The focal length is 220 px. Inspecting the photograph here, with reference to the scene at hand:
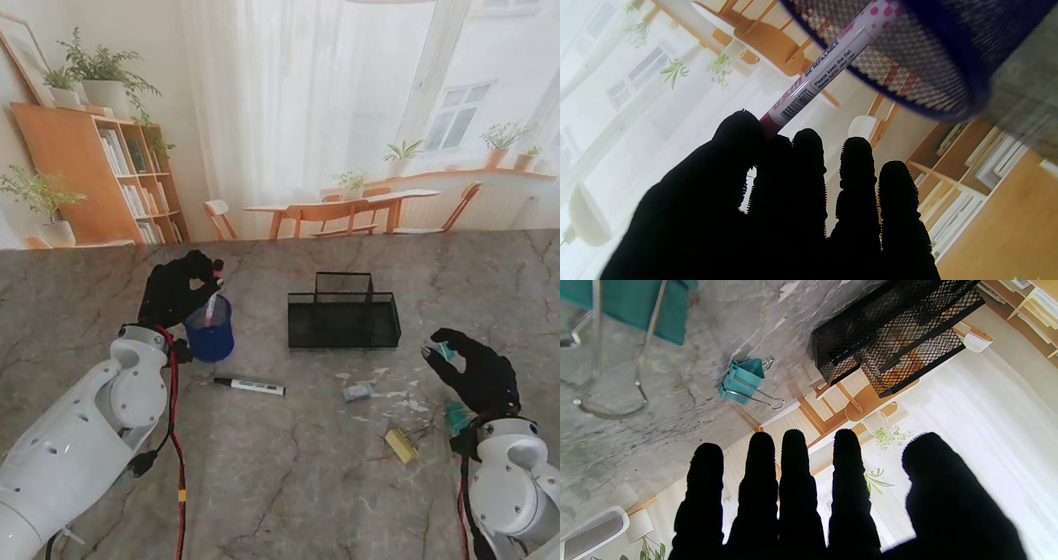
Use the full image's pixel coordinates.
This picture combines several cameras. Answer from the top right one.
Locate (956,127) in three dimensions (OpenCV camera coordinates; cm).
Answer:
(21.2, -1.8, 32.0)

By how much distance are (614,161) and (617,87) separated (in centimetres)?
17.4

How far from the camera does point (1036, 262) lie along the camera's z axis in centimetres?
27.8

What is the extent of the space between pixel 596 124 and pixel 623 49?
0.20 metres

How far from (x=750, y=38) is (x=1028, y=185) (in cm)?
49.1

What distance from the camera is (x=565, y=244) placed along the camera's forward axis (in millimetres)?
393

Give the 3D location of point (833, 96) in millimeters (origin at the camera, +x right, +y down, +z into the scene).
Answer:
(40, -70, 362)

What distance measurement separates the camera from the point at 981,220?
0.29m

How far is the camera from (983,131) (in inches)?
12.29

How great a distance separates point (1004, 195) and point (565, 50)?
3.186 feet

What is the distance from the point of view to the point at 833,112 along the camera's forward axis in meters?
0.36

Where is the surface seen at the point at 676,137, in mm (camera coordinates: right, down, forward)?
(-239, -5, 396)

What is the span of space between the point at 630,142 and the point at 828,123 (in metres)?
0.38

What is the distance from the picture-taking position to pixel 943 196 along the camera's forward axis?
0.30 meters

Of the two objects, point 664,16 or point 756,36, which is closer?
point 756,36

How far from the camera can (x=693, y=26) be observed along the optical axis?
477mm

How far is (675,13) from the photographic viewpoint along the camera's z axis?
1.649 ft

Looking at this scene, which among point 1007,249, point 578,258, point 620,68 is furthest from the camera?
point 620,68

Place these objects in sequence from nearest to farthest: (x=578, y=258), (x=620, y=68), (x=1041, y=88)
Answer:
(x=1041, y=88), (x=578, y=258), (x=620, y=68)

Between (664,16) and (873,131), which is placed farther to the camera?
(664,16)

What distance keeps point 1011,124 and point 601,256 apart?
66.0cm

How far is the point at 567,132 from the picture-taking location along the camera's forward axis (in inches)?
18.20

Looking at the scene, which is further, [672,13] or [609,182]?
[672,13]
